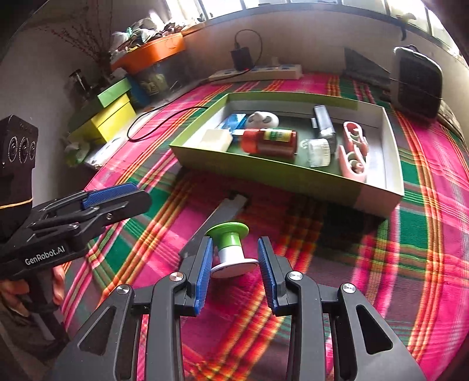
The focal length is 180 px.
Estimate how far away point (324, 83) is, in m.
0.311
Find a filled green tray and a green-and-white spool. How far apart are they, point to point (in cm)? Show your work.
Filled green tray: pixel (263, 167), depth ≈ 15.1 cm
Green-and-white spool: pixel (230, 249), depth ≈ 11.4 cm
Gap in the image plane ≈ 6.6 cm
Depth gap = 15.1 - 11.4 = 3.7 cm
Total distance = √(gap in the image plane² + depth gap²) = √(6.6² + 3.7²) = 7.6 cm
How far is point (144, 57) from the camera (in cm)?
38.0
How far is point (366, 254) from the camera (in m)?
0.106
